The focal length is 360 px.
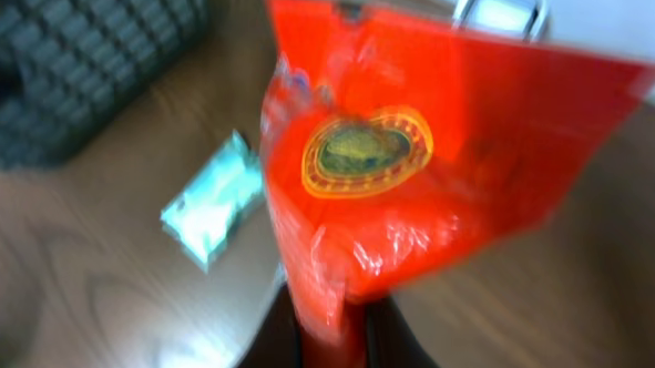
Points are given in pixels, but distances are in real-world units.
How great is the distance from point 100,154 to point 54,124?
7.9 cm

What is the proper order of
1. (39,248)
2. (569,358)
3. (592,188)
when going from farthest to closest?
(39,248) > (592,188) > (569,358)

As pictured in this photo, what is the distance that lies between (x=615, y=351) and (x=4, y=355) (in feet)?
2.13

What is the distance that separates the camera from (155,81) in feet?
1.56

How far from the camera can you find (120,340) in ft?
1.31

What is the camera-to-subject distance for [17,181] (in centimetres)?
46.9

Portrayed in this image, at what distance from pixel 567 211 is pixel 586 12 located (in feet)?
0.70

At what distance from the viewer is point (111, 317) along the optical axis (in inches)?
16.05

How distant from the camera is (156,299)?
0.41 meters

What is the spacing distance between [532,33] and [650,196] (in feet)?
0.72

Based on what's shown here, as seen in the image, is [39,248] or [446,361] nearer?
[446,361]

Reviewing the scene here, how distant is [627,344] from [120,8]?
60.6cm

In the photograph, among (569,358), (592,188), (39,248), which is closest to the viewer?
(569,358)

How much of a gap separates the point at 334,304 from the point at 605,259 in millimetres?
421

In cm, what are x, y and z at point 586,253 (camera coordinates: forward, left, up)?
(38.0, -27.4, -7.3)

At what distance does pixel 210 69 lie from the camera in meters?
0.49

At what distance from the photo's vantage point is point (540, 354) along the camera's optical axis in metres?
0.36

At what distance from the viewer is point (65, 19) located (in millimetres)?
325

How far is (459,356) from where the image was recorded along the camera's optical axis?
14.35 inches

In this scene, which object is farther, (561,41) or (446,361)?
(561,41)

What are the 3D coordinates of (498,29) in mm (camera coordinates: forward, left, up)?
(375, -180, 163)

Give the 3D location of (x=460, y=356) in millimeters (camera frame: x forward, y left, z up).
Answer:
(364, -134, -173)

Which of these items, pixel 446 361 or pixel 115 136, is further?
pixel 115 136
